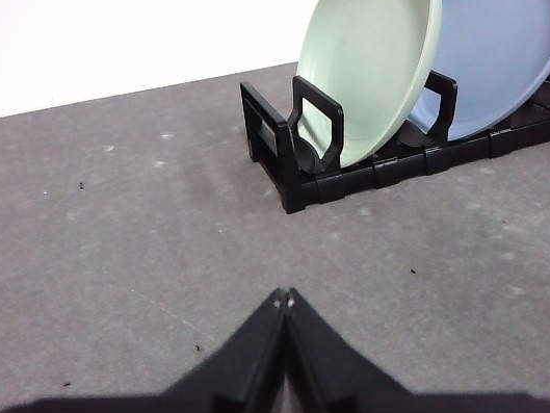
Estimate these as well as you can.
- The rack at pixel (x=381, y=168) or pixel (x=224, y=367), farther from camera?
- the rack at pixel (x=381, y=168)
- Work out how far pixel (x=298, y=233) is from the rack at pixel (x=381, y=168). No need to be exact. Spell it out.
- four inches
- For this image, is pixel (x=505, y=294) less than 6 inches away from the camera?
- no
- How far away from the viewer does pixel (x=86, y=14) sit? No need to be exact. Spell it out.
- twenty-five inches
